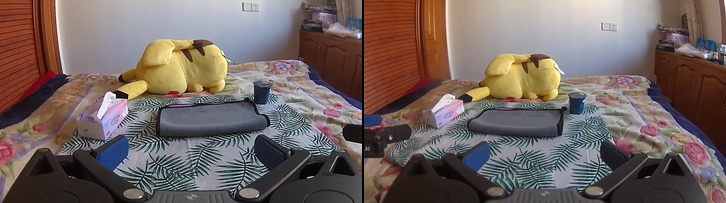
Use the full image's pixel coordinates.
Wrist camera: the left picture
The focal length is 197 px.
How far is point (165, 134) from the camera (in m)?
0.457
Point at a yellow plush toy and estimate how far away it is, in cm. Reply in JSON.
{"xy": [183, 73], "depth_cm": 78.4}
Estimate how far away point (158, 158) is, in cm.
38.9
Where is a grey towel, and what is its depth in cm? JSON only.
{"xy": [211, 121], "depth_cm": 51.9}
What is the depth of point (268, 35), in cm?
179.3
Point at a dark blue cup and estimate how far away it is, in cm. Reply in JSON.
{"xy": [262, 92], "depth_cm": 62.5}
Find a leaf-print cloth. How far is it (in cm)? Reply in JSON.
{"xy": [191, 156], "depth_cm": 39.7}
